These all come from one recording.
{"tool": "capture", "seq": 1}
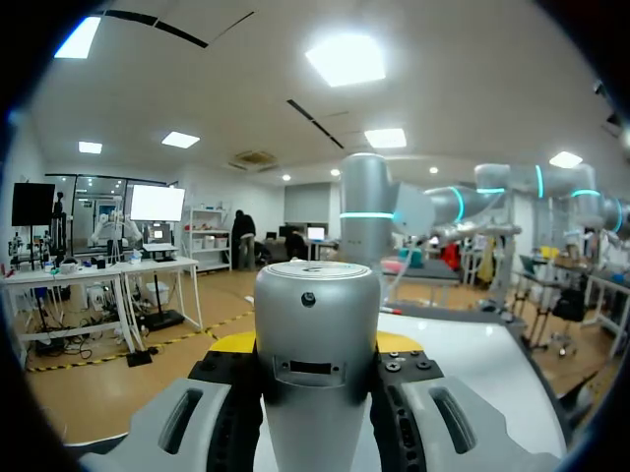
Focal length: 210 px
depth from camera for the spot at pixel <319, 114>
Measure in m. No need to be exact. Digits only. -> 2.4
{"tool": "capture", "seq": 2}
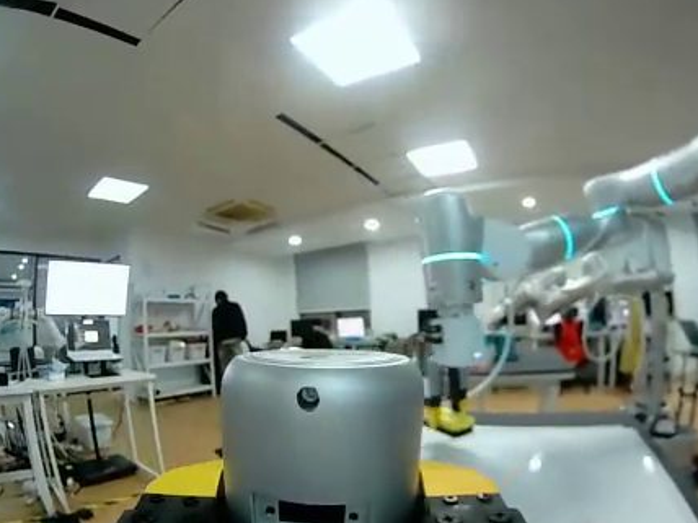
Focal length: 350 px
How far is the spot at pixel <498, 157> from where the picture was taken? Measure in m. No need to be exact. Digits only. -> 3.2
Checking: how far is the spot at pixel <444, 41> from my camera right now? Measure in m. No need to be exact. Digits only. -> 1.8
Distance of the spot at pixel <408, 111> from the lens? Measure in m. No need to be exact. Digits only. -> 2.6
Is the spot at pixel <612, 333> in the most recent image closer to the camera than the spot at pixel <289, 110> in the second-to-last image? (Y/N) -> N
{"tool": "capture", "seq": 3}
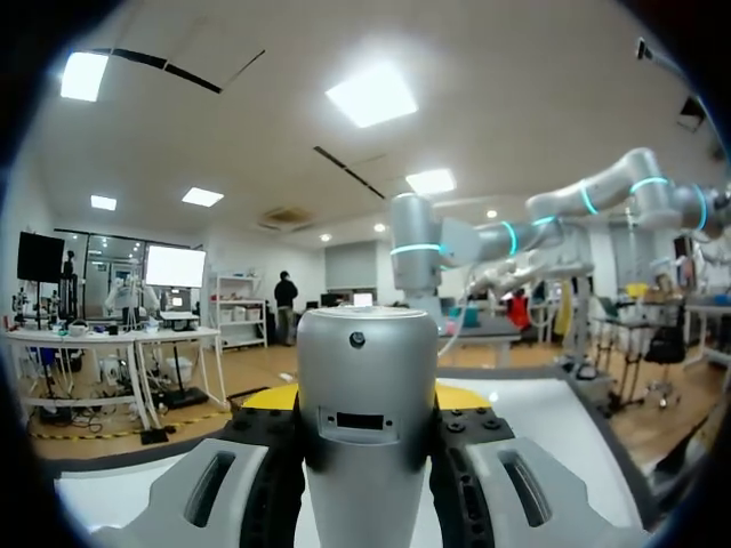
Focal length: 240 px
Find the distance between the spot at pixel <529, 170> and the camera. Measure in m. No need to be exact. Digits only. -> 2.5
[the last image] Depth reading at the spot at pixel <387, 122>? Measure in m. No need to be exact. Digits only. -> 2.0
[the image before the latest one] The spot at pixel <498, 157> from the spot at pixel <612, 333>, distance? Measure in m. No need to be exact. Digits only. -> 3.0
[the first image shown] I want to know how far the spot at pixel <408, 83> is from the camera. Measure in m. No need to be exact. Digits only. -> 1.6
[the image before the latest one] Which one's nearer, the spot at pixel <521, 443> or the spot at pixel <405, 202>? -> spot at pixel <521, 443>
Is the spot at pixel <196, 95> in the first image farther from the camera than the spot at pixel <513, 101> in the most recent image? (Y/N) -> Y
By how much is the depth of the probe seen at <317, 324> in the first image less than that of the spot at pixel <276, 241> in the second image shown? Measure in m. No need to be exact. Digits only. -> 5.6
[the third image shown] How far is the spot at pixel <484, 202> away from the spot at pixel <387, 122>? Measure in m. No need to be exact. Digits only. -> 2.4
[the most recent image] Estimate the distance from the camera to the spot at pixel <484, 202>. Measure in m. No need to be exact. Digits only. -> 3.6
